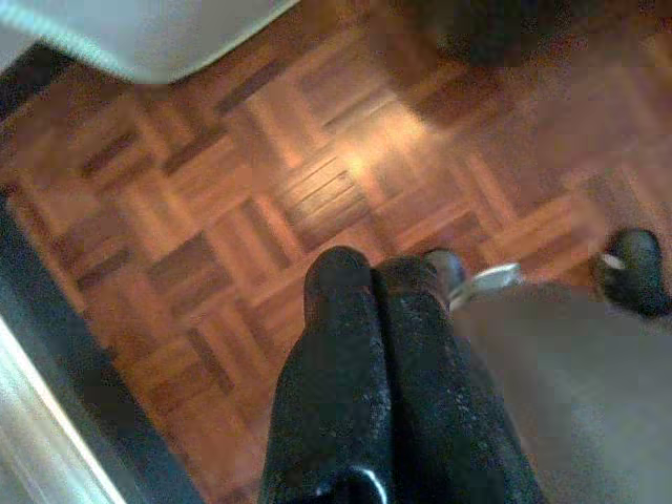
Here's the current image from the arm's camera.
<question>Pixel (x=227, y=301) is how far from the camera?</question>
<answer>Pixel (x=227, y=301) sits about 69.2 cm away.</answer>
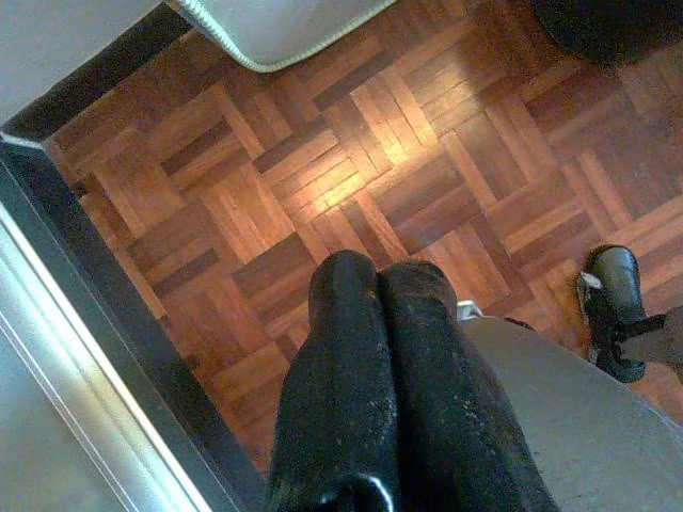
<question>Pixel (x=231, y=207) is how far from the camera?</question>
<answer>Pixel (x=231, y=207) sits about 67.5 cm away.</answer>
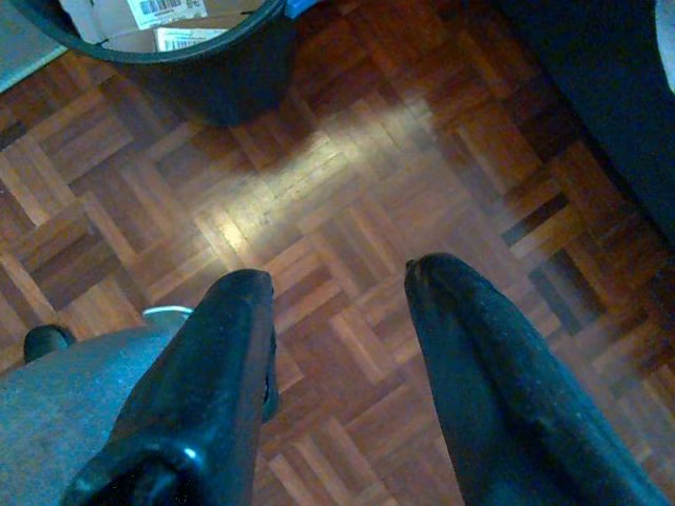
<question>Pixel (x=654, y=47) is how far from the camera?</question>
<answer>Pixel (x=654, y=47) sits about 46.0 cm away.</answer>
